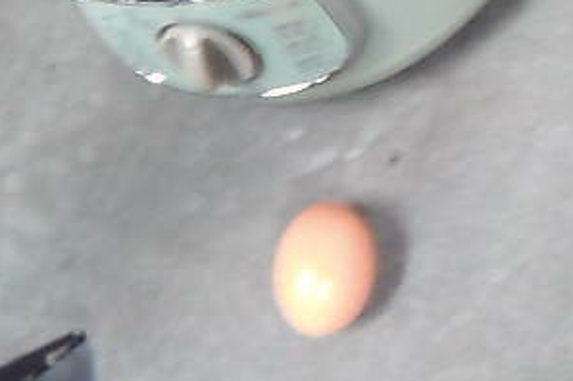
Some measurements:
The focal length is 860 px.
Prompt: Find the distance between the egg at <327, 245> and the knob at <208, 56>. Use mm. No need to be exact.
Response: 92 mm

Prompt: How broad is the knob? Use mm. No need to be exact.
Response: 39 mm

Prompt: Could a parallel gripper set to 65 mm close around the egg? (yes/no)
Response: Yes

